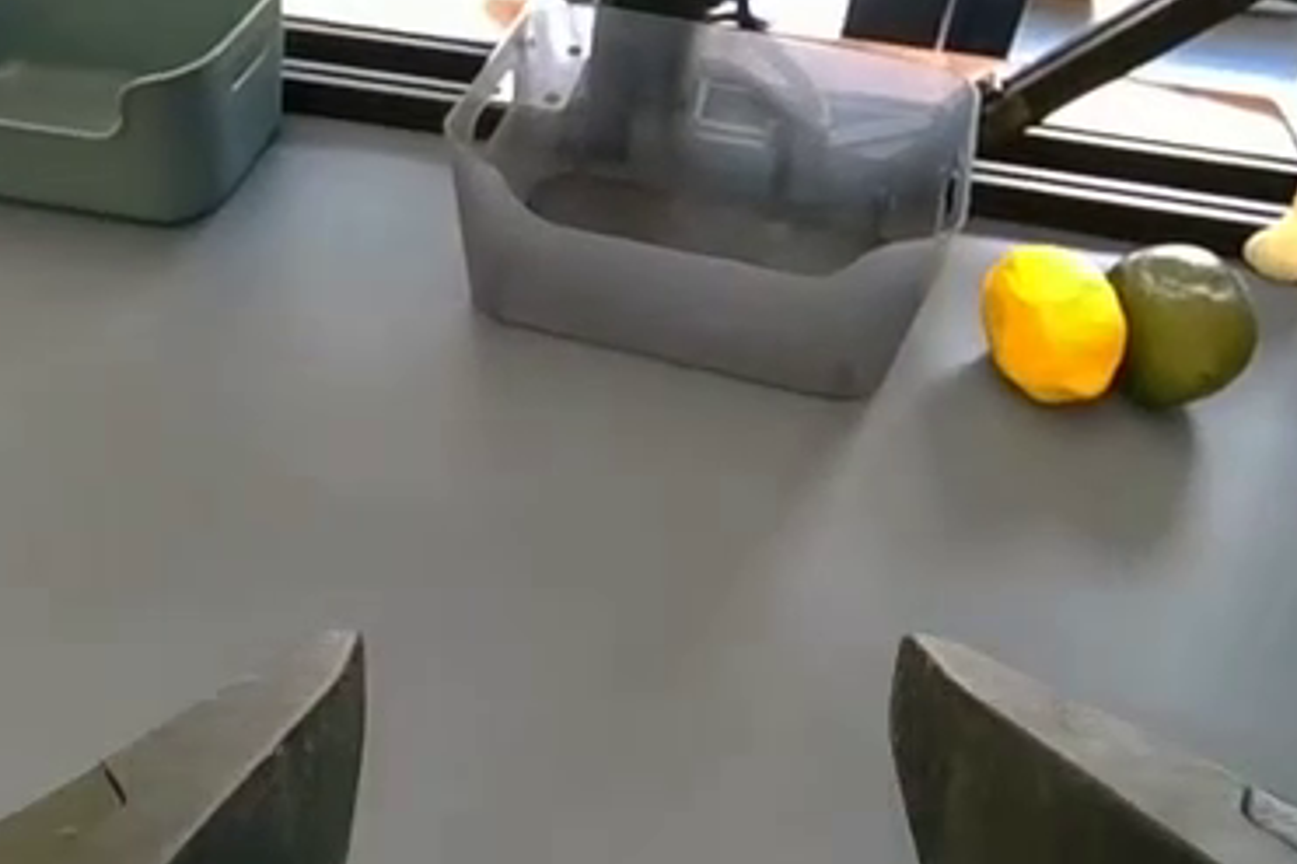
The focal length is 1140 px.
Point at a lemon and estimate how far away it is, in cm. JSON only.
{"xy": [1050, 313], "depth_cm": 42.9}
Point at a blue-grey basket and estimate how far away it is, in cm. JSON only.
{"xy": [57, 82], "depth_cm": 59.3}
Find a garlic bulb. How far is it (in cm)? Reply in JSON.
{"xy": [1291, 250], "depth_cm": 49.7}
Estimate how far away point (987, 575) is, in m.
0.388
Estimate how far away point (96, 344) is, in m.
0.460
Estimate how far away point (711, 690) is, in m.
0.353
